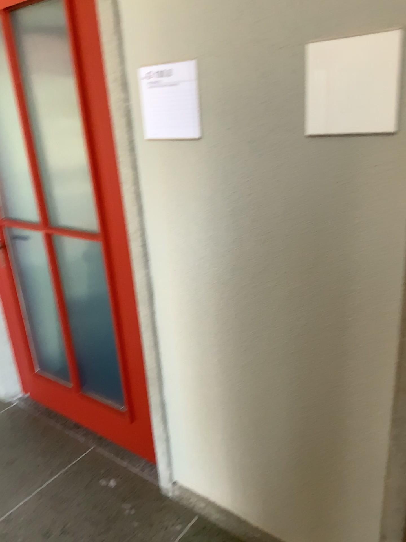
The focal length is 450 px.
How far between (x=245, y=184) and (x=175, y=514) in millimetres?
1414

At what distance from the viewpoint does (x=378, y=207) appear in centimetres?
109

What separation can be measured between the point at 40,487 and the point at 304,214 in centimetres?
176

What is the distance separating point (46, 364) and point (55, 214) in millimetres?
943

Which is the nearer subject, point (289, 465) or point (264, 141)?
point (264, 141)

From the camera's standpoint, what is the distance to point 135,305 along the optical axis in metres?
1.67

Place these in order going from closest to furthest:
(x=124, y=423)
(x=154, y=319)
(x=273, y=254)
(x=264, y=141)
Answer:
(x=264, y=141) < (x=273, y=254) < (x=154, y=319) < (x=124, y=423)

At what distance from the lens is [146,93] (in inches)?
53.7

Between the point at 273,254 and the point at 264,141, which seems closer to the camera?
the point at 264,141

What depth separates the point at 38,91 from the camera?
2.90 metres

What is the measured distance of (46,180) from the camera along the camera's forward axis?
268 centimetres

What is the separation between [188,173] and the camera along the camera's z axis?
4.49 feet

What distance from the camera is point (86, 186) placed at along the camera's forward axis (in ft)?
10.7

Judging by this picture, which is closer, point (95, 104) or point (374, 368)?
point (374, 368)

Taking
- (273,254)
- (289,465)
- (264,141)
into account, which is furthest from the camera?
(289,465)

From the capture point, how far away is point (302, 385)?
1364mm

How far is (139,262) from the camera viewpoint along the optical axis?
5.21ft

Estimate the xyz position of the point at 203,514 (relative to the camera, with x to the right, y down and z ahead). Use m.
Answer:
(0.00, 1.02, 1.84)

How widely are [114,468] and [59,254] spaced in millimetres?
1041

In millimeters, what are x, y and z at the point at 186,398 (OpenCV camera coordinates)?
(-61, 505, 1711)

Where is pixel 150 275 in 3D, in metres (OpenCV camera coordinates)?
(-0.18, 0.04, 1.60)

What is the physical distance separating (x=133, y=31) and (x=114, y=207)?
615 millimetres

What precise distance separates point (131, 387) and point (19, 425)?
0.92 metres
